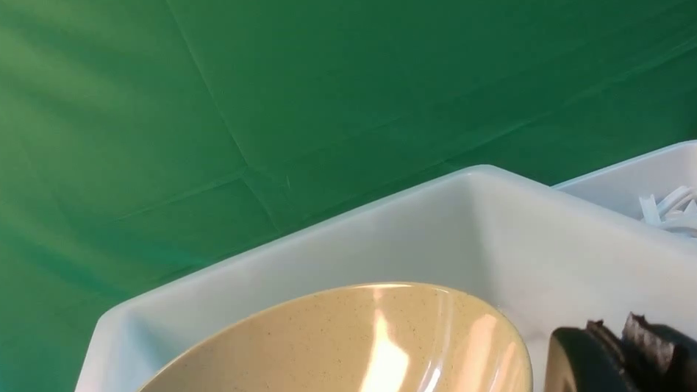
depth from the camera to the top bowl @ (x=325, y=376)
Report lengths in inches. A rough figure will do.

Depth: 16 in.

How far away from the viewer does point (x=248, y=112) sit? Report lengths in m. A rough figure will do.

The camera is 0.66 m from point (x=248, y=112).

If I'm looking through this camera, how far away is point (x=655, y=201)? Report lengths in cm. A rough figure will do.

I'd say 70 cm.

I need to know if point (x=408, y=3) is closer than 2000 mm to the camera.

Yes.

